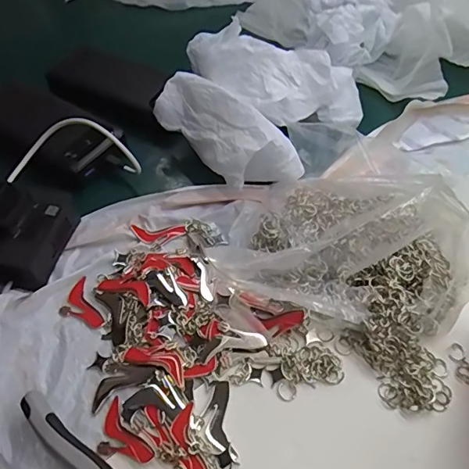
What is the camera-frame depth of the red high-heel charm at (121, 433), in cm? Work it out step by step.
Opposite edges: (111, 402), (150, 461)
True size across the view ≈ 4.4 cm
Apparent size = √((150 - 111)² + (461 - 402)²) = 71 px
Focal length ≈ 450 px
Distance = focal length × true size / apparent size = 450 × 4.4 / 71 = 27.9 cm
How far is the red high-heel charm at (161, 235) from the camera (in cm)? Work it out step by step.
Opposite edges: (131, 231), (186, 232)
True size across the view ≈ 4.6 cm
Apparent size = √((186 - 131)² + (232 - 231)²) = 55 px
Distance = focal length × true size / apparent size = 450 × 4.6 / 55 = 37.6 cm
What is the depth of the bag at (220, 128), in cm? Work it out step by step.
Opposite edges: (174, 74), (296, 180)
True size across the view ≈ 14.6 cm
Apparent size = √((296 - 174)² + (180 - 74)²) = 162 px
Distance = focal length × true size / apparent size = 450 × 14.6 / 162 = 40.6 cm
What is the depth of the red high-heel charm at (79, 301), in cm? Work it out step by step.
Opposite edges: (79, 279), (100, 327)
True size across the view ≈ 3.9 cm
Apparent size = √((100 - 79)² + (327 - 279)²) = 52 px
Distance = focal length × true size / apparent size = 450 × 3.9 / 52 = 33.8 cm
